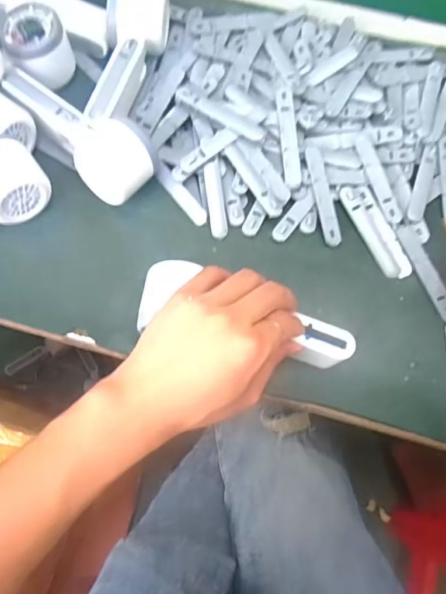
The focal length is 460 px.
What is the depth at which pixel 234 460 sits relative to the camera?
476 millimetres

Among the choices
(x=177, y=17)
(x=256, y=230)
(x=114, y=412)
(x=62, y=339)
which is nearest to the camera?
(x=114, y=412)

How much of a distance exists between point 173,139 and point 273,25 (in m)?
0.169

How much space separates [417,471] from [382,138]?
83.6cm

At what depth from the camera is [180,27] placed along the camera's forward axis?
49.5 cm

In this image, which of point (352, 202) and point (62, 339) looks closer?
point (62, 339)

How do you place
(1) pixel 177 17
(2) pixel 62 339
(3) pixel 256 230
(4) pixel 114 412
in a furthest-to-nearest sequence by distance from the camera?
1. (1) pixel 177 17
2. (3) pixel 256 230
3. (2) pixel 62 339
4. (4) pixel 114 412

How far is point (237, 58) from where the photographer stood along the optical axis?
466mm

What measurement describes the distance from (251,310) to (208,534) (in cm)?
28.0

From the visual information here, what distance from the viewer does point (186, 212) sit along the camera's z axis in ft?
1.390

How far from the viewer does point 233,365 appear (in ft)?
0.934

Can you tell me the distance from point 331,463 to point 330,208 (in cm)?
25.2

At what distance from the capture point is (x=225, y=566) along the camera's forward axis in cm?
43.8

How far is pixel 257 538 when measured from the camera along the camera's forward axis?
441 mm

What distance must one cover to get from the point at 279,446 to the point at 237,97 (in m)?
0.345

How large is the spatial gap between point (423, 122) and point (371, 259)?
0.500 ft

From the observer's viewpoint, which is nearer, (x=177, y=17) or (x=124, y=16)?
(x=124, y=16)

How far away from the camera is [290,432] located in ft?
1.534

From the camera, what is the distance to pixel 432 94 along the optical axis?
1.578 ft

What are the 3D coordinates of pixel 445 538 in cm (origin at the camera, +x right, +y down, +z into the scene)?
(43.9, 47.8, 91.1)

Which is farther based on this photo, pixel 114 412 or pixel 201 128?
pixel 201 128

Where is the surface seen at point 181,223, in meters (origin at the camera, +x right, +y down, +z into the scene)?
(-0.039, -0.068, 0.424)

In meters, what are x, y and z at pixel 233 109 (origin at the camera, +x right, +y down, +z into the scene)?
(0.009, -0.174, 0.434)
